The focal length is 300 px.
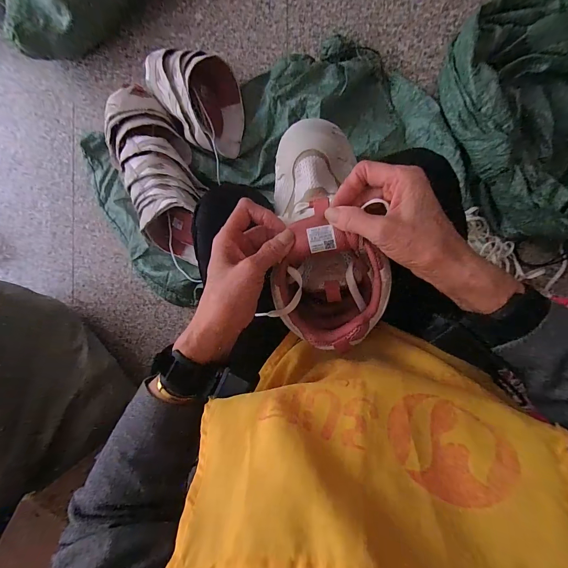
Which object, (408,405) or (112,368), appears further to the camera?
(112,368)

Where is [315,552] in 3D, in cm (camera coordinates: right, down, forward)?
(1.6, 13.1, 14.8)

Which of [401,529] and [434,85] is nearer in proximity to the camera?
[401,529]

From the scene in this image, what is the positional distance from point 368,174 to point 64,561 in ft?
1.333

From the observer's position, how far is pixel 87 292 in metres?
0.796

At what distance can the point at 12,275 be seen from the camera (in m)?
0.805

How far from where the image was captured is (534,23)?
2.023ft

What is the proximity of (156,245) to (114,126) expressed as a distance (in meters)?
0.273

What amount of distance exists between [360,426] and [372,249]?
15.2 cm

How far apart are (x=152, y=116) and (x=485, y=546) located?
0.846m

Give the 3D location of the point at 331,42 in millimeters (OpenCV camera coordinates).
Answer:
(108, -544, 683)

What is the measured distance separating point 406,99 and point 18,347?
3.112 ft

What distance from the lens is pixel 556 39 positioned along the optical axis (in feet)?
2.019

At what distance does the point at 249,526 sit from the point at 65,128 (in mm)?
996

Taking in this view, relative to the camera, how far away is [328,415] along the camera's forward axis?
23.2cm

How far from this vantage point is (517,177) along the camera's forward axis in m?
0.614

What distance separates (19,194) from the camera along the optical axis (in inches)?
31.49

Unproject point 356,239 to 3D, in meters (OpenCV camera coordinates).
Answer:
(0.068, -0.042, 0.283)

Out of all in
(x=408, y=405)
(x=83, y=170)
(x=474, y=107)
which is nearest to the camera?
(x=408, y=405)

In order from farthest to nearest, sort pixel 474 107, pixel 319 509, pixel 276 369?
pixel 474 107 > pixel 276 369 > pixel 319 509

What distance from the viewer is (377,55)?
69.9 centimetres

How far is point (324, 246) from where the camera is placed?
0.941 ft

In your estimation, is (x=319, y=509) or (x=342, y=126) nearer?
(x=319, y=509)
